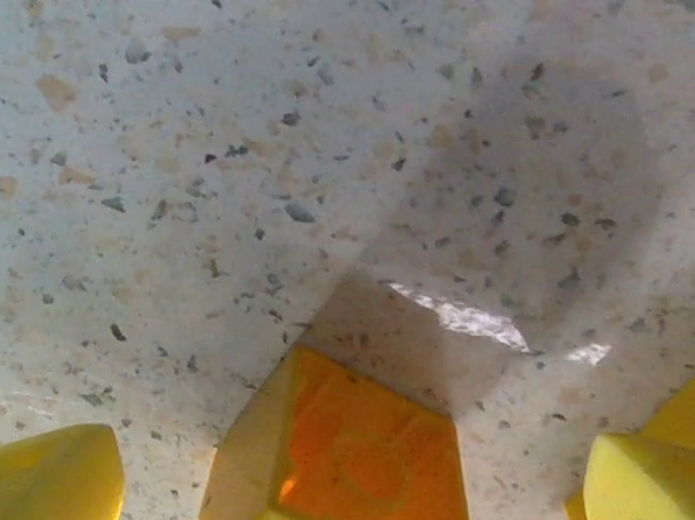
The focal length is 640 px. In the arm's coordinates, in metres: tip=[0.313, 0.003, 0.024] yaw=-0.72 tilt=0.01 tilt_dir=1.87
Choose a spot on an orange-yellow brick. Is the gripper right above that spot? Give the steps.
Orange-yellow brick: pixel (368, 494)
Where the gripper would land: (351, 464)
Gap right in the picture ≈ 0.002 m
Gap up in the picture ≈ 0.002 m
Picture right, in the arm's axes = (cos(yaw), sin(yaw)) = (cos(-0.72), sin(-0.72)) = (0.752, -0.659)
Picture up, in the arm's axes = (-sin(yaw), cos(yaw)) = (0.659, 0.752)
Move = gap right * picture right + gap up * picture up = 0.002 * (0.752, -0.659) + 0.002 * (0.659, 0.752) = (0.003, 0.000) m
Target = tip + move = (0.313, 0.003) + (0.003, 0.000) = (0.316, 0.003) m
Length of the move = sqrt(0.003^2 + 0.000^2) = 0.003 m
Lined up (within 0.02 m)? 0.003 < 0.02, so yes
